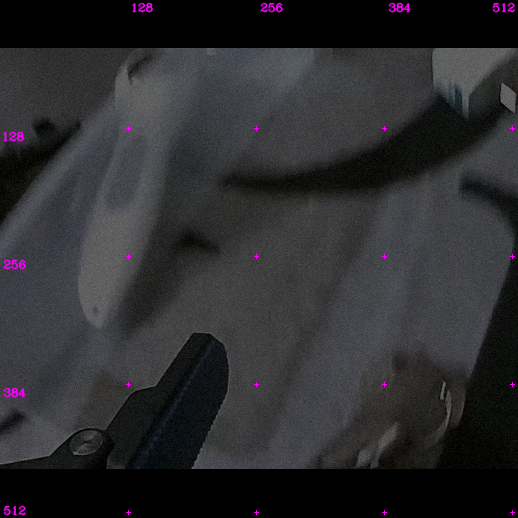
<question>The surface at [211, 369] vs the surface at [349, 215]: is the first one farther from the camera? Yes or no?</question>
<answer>no</answer>
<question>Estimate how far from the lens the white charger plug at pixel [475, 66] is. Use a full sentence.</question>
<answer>Relative to the camera, the white charger plug at pixel [475, 66] sits at a depth of 19.8 centimetres.</answer>
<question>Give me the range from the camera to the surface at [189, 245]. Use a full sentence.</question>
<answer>Judging by eye, the surface at [189, 245] is 20.9 centimetres from the camera.</answer>
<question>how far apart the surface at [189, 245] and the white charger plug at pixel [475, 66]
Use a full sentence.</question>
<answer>The Euclidean distance from the surface at [189, 245] to the white charger plug at pixel [475, 66] measures 15.2 centimetres.</answer>
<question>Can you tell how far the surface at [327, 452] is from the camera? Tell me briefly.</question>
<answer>The surface at [327, 452] sits 14.4 centimetres from the camera.</answer>
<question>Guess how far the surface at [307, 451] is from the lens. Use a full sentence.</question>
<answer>From the viewpoint of this photo, the surface at [307, 451] is 14.6 centimetres away.</answer>
